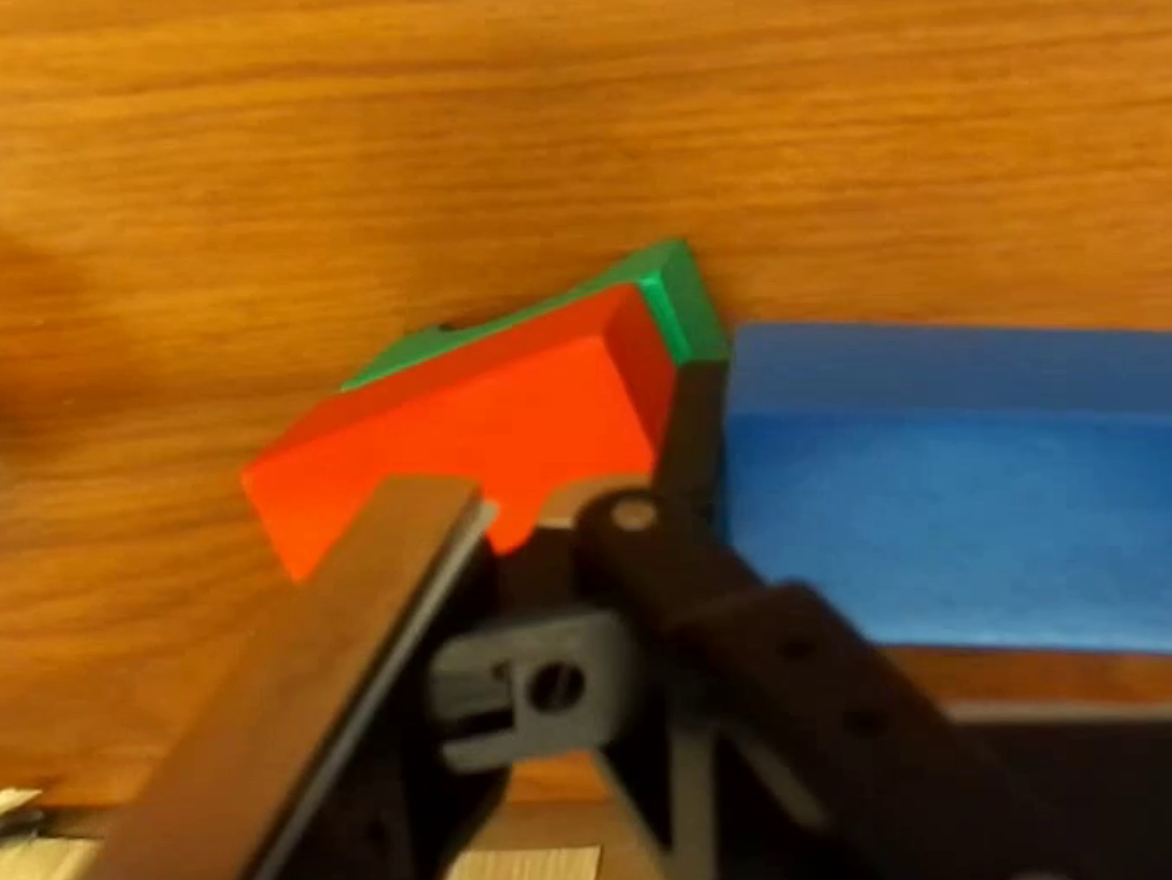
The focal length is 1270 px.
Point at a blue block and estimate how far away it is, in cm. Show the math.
Location: (1006, 536)
Edges: (1000, 647), (1010, 329)
Size in pixels = sqrt((1010 - 1000)^2 + (647 - 329)^2) = 318 px
True size ≈ 3.9 cm
Distance = focal length * true size / size in pixels = 1270 * 3.9 / 318 = 15.6 cm
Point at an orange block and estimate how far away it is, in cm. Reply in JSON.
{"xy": [521, 413], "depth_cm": 18.2}
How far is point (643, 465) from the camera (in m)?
0.181
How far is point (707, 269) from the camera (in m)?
0.237
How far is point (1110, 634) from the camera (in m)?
0.146
